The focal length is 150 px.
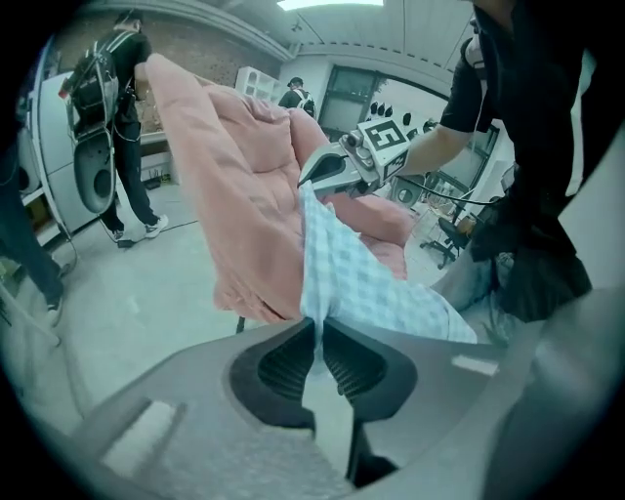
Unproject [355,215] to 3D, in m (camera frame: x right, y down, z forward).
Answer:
(0.177, -0.129, 0.615)

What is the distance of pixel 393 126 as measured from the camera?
0.173 metres

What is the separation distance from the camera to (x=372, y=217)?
0.602m

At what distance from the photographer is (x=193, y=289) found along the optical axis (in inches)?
26.79

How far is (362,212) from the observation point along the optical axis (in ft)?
1.978

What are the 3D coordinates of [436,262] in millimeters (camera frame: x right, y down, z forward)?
(1523, 211, 1550)

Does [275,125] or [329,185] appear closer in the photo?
[329,185]

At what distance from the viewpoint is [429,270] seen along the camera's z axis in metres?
1.383

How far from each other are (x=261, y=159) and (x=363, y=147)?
0.302m

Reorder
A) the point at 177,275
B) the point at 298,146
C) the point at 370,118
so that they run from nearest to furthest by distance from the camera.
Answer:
the point at 298,146 < the point at 177,275 < the point at 370,118

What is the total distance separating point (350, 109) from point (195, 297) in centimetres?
385.5

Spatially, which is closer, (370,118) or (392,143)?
(392,143)

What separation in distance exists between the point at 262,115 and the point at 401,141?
38.0 centimetres

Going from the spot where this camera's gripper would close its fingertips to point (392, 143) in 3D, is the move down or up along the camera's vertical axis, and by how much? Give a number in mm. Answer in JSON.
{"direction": "up", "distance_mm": 203}

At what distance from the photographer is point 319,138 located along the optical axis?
1.861ft

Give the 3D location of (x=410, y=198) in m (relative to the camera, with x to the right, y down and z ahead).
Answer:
(1.132, -0.552, 1.528)

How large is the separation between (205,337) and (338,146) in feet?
2.854

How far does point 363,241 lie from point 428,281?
3.763ft

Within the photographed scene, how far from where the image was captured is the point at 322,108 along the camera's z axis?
102.47 inches

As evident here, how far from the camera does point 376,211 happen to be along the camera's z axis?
592 millimetres

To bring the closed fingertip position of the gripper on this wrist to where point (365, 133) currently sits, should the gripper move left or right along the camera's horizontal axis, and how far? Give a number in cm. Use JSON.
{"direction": "right", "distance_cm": 6.9}

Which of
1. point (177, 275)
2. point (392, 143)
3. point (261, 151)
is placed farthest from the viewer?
point (177, 275)

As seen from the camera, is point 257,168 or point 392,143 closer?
point 392,143

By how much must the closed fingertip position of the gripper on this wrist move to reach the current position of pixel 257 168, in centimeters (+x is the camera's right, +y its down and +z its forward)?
(-16.9, -27.1, 26.6)

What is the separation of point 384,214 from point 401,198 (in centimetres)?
137.3

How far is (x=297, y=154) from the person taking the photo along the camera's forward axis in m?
0.559

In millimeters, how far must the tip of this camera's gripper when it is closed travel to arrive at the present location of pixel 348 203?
563
